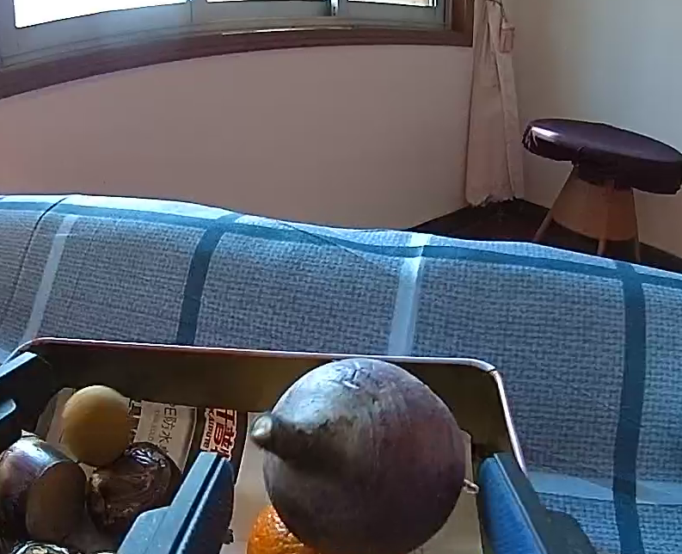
Query: Give me the range from the camera to point (202, 257). In centimeters, please. Format: JSON
Result: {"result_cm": 26.2}
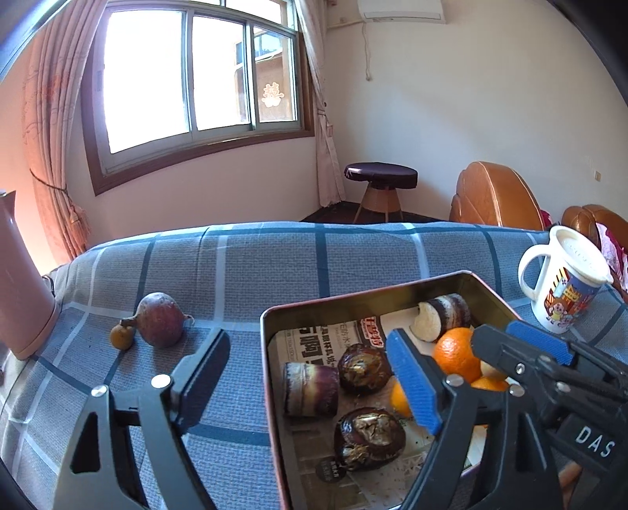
Query: Give me the range from the camera to point (216, 326). In centimeters, please. Format: JSON
Result: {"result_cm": 21.5}
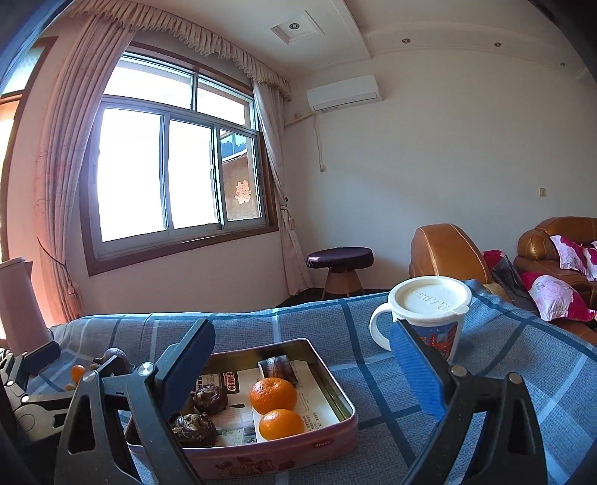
Query: Give me the range from the camera to point (403, 279). In centimeters, please. Format: JSON
Result: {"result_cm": 225.4}
